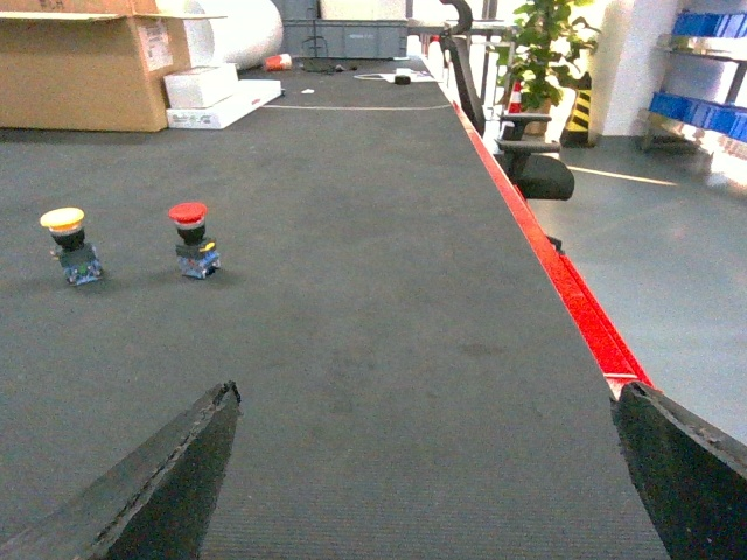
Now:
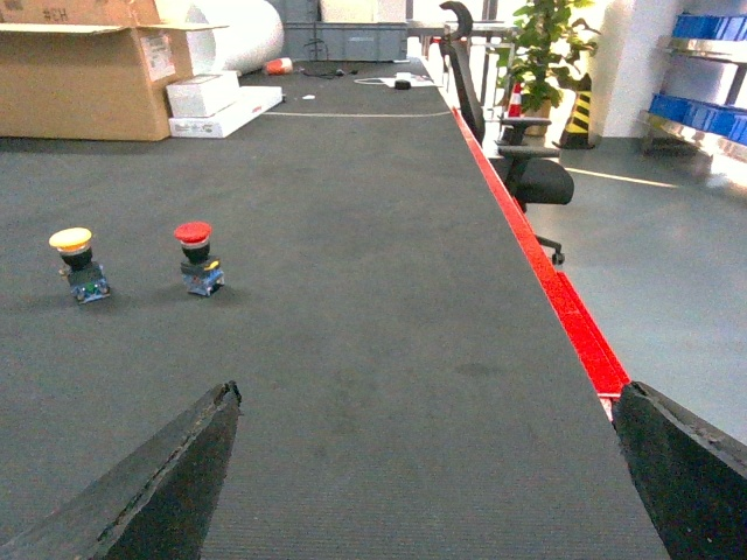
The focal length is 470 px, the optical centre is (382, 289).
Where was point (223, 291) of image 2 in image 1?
[219, 273]
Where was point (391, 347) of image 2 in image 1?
[391, 328]
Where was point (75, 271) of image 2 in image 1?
[67, 252]
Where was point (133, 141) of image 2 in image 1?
[130, 132]
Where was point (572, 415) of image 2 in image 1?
[577, 395]
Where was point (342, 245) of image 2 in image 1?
[341, 230]
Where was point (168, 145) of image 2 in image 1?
[165, 136]
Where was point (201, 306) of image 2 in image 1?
[196, 288]
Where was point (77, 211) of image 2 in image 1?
[71, 197]
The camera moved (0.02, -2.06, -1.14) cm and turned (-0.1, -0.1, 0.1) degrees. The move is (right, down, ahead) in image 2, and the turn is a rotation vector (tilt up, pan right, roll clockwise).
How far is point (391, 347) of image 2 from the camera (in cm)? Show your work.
Same point in image 1: (391, 328)
Lens distortion: small
With the camera's turn undone = (391, 328) rotated by (0.1, 0.1, -0.1) degrees = (392, 327)
Parallax in y = 327 - 347 = -20 px
Pixels from centre = 327 - 289 = 38 px
Depth = (focal length * move down - pixels from centre * move ahead) / parallax = (470 * (-2.06) - 38 * (-1.14)) / (-20) = (-968.2 - (-43.32)) / (-20) = -924.88 / (-20) = 46.2 cm
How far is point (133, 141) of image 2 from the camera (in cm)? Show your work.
Same point in image 1: (130, 132)
Lens distortion: small
With the camera's turn undone = (130, 132) rotated by (0.1, 0.1, -0.1) degrees = (131, 132)
Parallax in y = 132 - 141 = -9 px, too small to triangulate
Depth: about 113.7 cm
